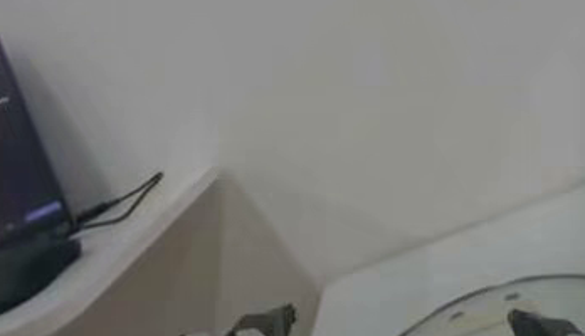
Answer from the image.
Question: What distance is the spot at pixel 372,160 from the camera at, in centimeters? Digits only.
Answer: 68.3

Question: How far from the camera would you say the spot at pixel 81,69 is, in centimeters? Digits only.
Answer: 73.0

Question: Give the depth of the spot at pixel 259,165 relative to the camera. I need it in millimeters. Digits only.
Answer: 719

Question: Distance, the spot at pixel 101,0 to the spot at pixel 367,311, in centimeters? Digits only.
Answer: 47.7

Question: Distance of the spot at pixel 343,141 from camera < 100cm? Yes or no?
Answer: yes

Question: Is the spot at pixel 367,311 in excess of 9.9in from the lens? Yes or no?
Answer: yes

